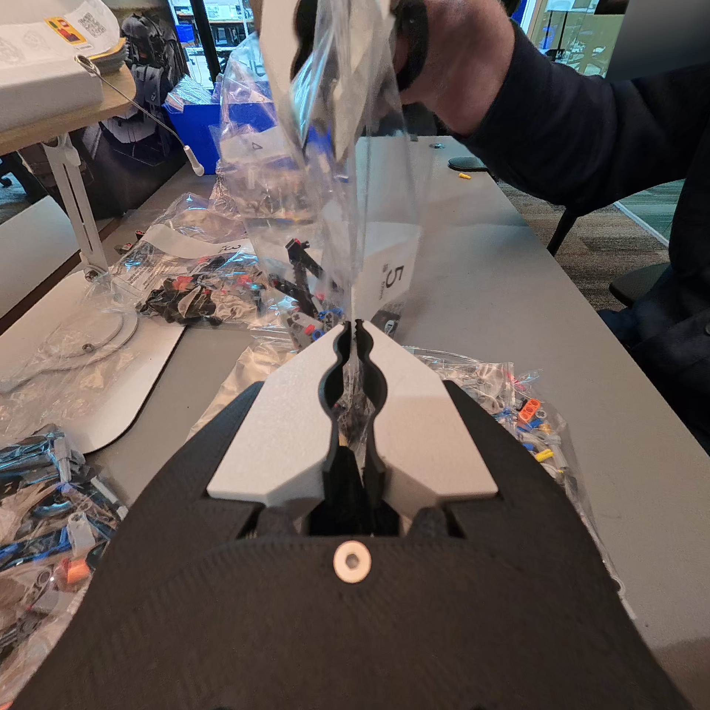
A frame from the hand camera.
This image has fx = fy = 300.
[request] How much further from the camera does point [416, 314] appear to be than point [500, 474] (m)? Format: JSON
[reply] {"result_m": 0.232}
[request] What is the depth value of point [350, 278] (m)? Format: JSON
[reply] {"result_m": 0.144}
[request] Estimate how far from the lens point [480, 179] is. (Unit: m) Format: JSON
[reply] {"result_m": 0.525}
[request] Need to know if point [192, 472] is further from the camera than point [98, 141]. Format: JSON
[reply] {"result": false}
